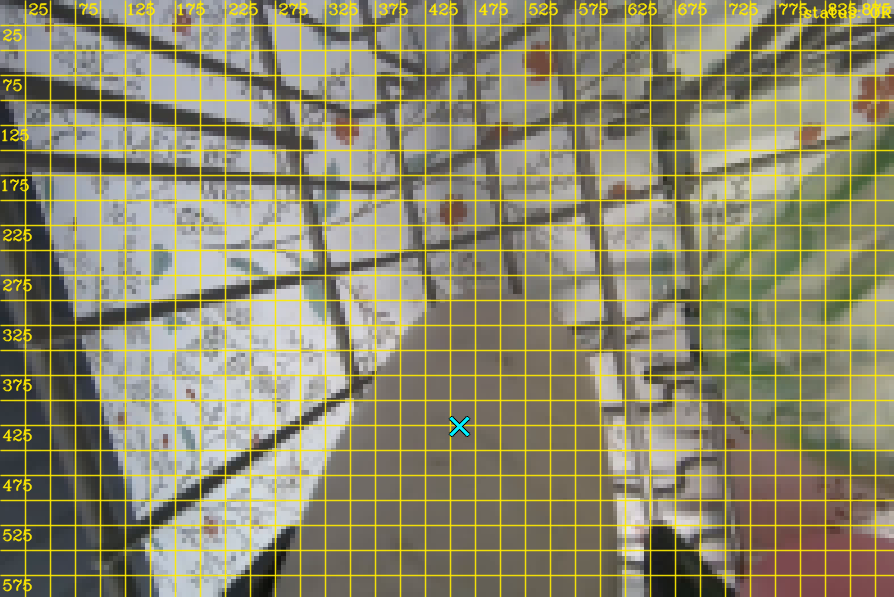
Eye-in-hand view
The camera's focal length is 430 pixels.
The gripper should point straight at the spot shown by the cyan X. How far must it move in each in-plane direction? Left 0.002 m, up 0.030 m
